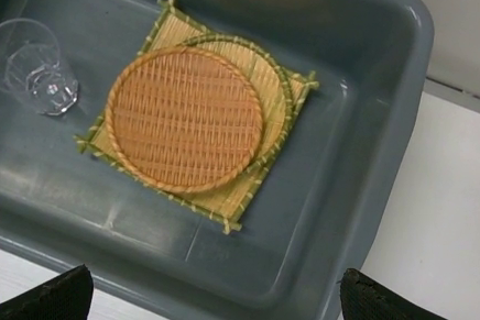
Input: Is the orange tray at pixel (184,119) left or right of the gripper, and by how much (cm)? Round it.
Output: 5 cm to the left.
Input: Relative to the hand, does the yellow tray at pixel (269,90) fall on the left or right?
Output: Right.
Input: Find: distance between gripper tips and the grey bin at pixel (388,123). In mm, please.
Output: 314 mm.
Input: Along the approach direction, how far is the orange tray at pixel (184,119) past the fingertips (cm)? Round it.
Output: 33 cm.
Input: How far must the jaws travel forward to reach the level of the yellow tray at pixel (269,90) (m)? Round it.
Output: 0.37 m.
